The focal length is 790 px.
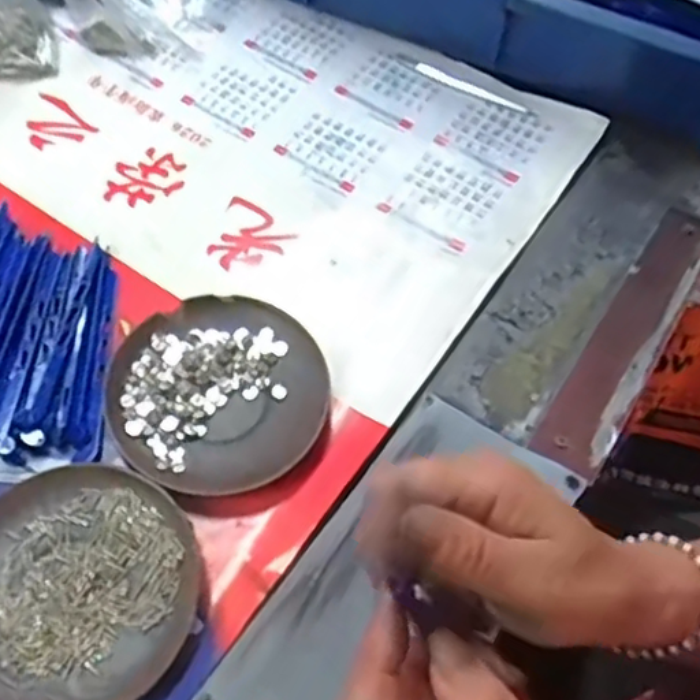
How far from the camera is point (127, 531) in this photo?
37.8 centimetres

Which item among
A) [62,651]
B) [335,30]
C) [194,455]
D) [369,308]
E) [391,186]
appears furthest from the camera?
[335,30]

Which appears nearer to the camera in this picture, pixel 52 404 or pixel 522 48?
pixel 52 404

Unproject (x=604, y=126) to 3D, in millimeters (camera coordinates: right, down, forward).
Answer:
(171, -151, 541)

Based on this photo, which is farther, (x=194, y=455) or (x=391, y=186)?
(x=391, y=186)

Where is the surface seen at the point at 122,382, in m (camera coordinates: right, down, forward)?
(-0.122, 0.017, 0.417)

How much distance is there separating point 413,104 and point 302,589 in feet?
1.126

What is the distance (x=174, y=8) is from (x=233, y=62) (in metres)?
0.058

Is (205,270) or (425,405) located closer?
(425,405)

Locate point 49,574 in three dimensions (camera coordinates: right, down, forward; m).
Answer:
(-0.142, 0.106, 0.367)

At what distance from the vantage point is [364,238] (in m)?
0.491

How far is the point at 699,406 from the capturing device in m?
0.938

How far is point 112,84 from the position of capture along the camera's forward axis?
54.4 centimetres

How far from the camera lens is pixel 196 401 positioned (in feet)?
1.352

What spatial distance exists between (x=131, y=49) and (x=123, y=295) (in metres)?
0.201

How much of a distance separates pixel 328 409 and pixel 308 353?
0.034 m

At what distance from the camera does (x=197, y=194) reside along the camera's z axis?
19.56 inches

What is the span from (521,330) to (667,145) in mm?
189

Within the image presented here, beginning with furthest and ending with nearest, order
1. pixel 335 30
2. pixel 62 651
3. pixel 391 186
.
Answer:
pixel 335 30 → pixel 391 186 → pixel 62 651

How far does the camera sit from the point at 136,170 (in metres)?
0.504

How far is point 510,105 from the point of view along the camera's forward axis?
559 millimetres

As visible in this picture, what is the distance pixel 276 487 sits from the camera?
399mm

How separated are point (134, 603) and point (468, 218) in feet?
0.979
